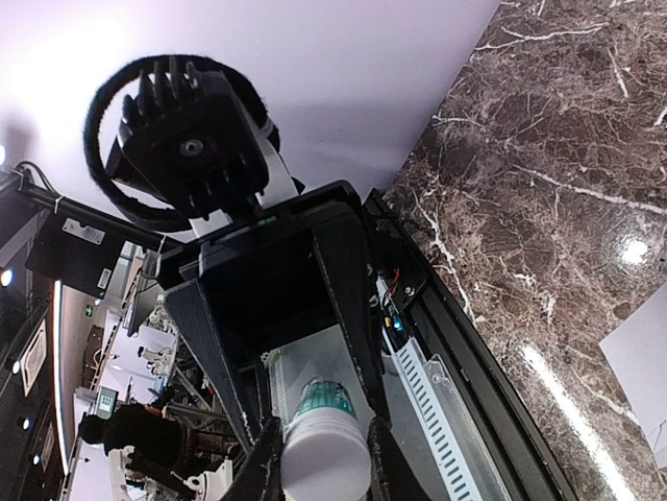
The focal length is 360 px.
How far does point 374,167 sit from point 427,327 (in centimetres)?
36.9

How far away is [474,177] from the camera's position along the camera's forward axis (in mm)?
466

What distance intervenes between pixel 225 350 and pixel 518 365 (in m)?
0.306

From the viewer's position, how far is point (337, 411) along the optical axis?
93 mm

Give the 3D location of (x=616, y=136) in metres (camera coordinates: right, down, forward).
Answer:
(0.304, -0.119, 0.272)

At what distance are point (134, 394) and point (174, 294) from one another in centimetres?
369.1

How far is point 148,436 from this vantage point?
2.029m

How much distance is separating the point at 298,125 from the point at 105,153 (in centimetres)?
39.2

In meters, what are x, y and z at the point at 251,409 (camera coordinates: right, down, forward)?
(-0.026, 0.056, 0.118)

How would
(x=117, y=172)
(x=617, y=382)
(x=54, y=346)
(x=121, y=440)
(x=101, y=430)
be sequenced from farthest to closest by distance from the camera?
(x=54, y=346) > (x=101, y=430) > (x=121, y=440) > (x=617, y=382) > (x=117, y=172)

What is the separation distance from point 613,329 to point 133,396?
373.7 cm

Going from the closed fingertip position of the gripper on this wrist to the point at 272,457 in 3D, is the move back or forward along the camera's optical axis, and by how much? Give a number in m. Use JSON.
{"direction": "back", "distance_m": 0.021}

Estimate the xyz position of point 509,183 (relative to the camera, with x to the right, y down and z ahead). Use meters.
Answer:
(0.234, -0.086, 0.405)

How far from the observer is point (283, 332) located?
0.173 m

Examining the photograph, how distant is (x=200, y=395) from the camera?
3229 millimetres

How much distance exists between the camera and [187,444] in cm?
216.6

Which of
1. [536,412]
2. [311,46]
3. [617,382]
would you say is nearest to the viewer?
[617,382]

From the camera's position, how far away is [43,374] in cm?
383.1

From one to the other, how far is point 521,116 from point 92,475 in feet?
11.365

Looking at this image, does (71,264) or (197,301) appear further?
(71,264)

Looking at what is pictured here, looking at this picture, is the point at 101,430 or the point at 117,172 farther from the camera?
the point at 101,430

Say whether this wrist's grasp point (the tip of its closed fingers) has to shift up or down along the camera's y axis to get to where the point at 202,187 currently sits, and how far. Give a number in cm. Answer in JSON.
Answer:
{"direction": "up", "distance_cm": 7.3}

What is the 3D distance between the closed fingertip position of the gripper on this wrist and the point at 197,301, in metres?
0.074

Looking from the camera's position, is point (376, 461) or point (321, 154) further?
point (321, 154)

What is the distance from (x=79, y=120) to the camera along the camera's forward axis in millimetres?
552

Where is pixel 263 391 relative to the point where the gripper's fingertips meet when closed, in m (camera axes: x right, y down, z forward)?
(-0.024, 0.004, 0.039)

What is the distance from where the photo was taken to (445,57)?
60.0 cm
